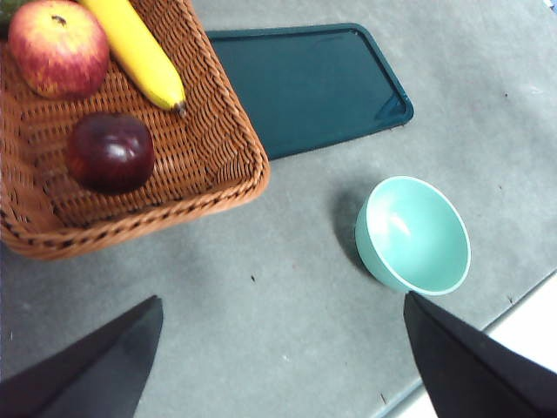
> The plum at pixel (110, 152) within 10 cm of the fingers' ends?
no
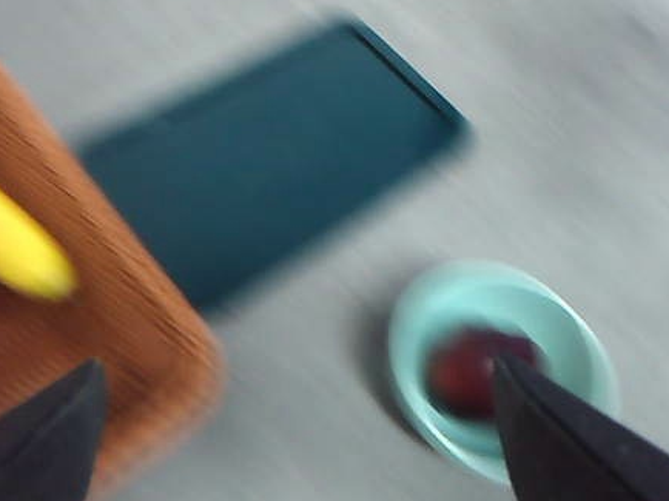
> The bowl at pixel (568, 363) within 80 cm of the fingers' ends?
yes
